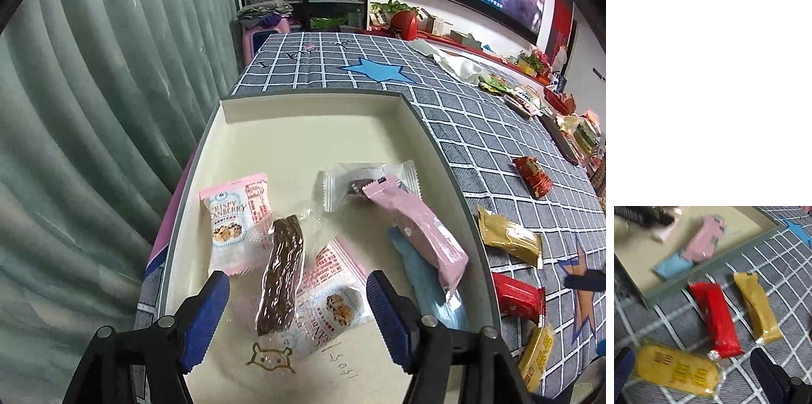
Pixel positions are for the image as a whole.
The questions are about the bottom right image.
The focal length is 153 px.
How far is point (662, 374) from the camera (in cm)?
12.3
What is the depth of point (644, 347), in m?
0.132
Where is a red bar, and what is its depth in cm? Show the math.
Pixel: (719, 318)
Edges: (705, 323), (730, 314)
Size in pixels = √((730 - 705)² + (323 - 314)²) = 27 px
True size ≈ 2.7 cm
Distance from the camera = focal length · true size / size in pixels = 153 · 2.7 / 27 = 15.3 cm
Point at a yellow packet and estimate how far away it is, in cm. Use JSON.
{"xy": [678, 371], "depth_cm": 12.6}
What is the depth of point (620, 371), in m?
0.081
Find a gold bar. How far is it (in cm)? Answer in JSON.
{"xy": [757, 308], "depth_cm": 16.2}
